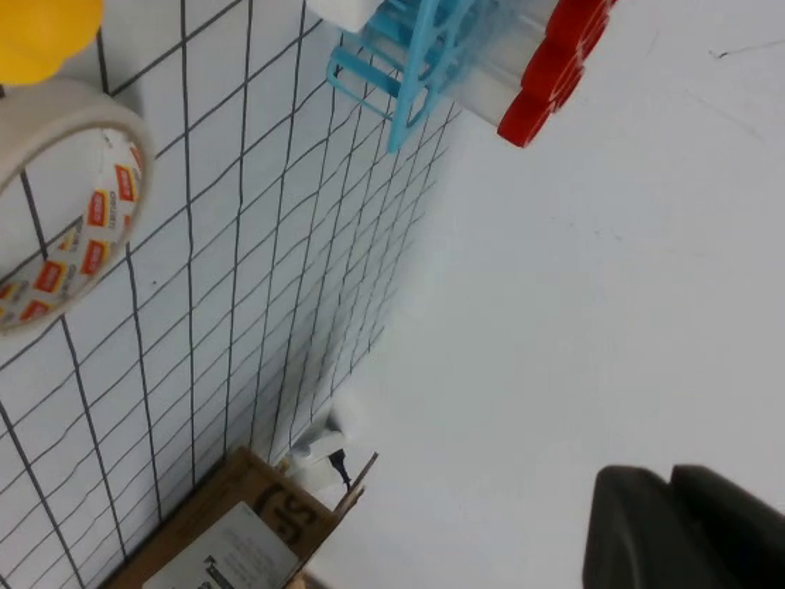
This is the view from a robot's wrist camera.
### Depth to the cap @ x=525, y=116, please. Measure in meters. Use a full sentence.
In this image, the depth of the cap @ x=525, y=116 is roughly 0.436 meters.

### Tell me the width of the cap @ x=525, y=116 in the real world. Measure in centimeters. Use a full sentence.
The real-world width of the cap @ x=525, y=116 is close to 1.9 centimeters.

